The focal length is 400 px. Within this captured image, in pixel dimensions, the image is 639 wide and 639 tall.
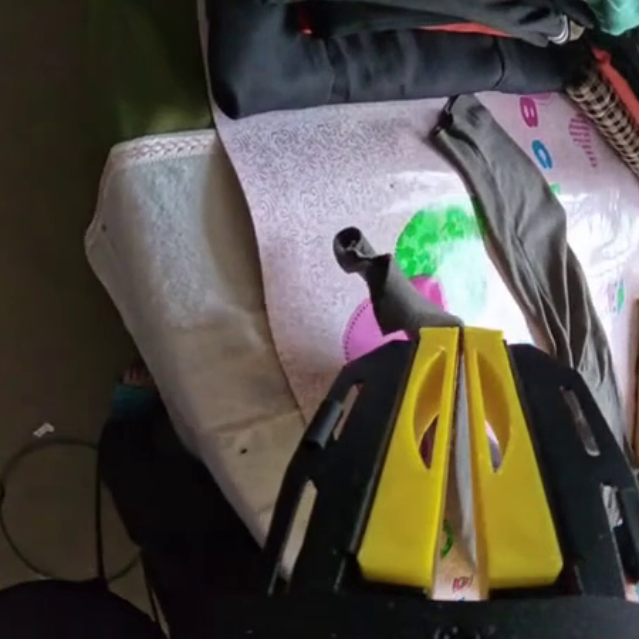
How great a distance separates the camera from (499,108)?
402 millimetres

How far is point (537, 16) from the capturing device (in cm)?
27.0

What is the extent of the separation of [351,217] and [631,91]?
1.632ft

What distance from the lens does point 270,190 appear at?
10.38 inches

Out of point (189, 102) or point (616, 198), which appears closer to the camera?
point (189, 102)

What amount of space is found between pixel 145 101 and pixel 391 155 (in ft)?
0.64

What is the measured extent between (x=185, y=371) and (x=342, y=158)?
7.49 inches

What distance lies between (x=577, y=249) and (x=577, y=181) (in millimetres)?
108

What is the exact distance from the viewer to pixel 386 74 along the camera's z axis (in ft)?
0.98

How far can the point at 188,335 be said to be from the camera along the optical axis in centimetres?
27.0

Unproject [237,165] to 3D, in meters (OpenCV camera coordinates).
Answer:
(-0.058, -0.100, 0.259)

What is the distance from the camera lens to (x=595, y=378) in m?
0.56

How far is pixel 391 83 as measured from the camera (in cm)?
30.4

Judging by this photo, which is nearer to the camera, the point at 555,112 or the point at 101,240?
the point at 101,240

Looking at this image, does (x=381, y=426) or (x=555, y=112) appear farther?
(x=555, y=112)

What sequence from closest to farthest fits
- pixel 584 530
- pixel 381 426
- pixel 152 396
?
pixel 584 530, pixel 381 426, pixel 152 396

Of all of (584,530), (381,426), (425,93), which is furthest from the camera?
(425,93)

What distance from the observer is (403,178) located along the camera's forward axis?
1.047 feet

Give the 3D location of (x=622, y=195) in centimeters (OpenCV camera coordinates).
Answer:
(57.1, -25.8, 60.3)

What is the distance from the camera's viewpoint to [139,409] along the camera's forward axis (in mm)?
777

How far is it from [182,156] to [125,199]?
4.6cm

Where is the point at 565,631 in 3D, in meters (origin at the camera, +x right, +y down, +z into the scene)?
(0.031, 0.044, 0.038)

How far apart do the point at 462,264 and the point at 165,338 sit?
0.913 feet
